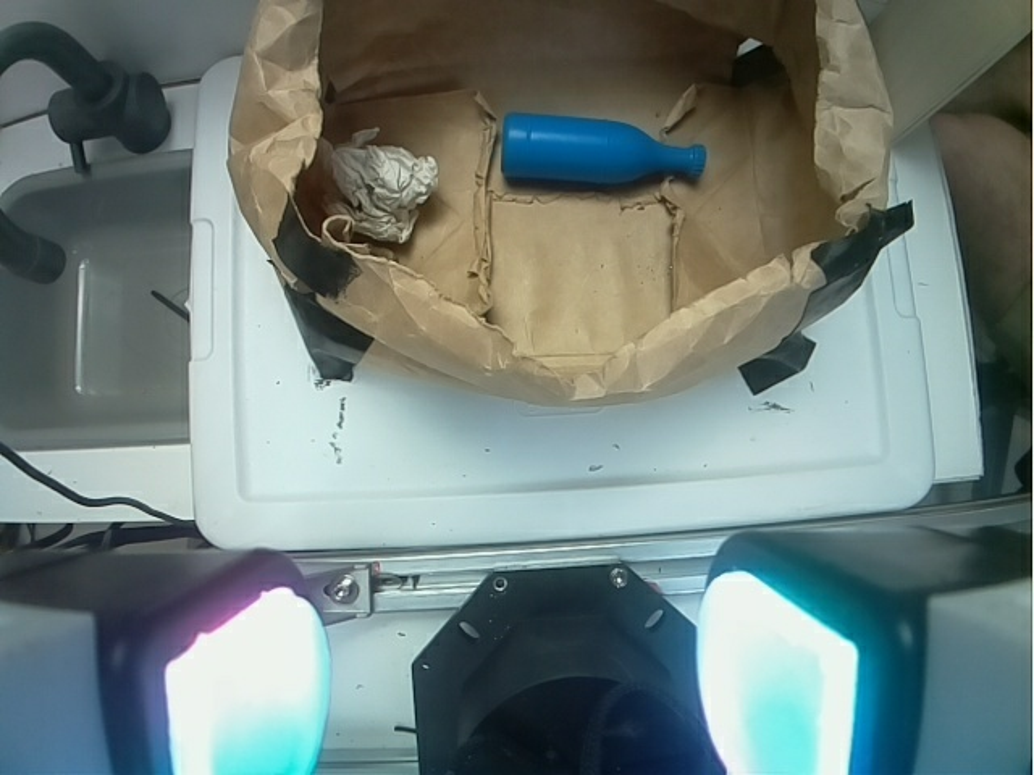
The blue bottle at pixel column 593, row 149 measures 3.7 centimetres across.
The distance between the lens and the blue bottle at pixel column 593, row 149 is 29.1 centimetres.
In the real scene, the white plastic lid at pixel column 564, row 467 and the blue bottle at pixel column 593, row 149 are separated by 17.8 centimetres, point to point.
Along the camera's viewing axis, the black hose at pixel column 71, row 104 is 29.1 centimetres out.
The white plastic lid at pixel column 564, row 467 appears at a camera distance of 30.3 centimetres.
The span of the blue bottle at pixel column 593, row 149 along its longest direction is 11.6 centimetres.
